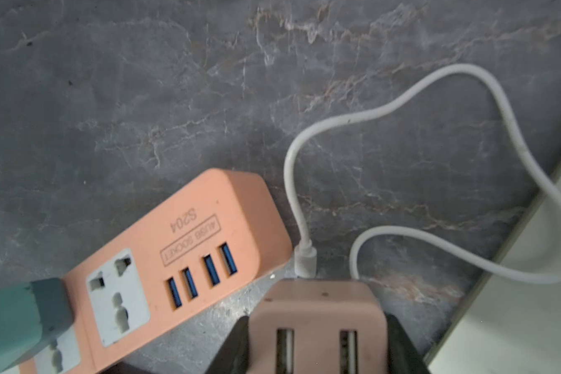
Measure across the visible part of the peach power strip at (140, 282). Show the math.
True size ~ 4.9 cm
Opposite edges: (115, 238), (168, 330)
Size in pixels = sqrt((168 - 115)**2 + (330 - 238)**2) = 106 px
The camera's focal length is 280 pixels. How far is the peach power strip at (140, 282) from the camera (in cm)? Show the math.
Distance = focal length * true size / size in pixels = 280 * 4.9 / 106 = 12.9 cm
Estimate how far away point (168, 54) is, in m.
0.162
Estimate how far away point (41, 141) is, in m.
0.189
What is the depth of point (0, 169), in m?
0.200
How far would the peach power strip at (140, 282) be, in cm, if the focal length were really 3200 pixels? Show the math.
Distance = focal length * true size / size in pixels = 3200 * 4.9 / 106 = 147.9 cm
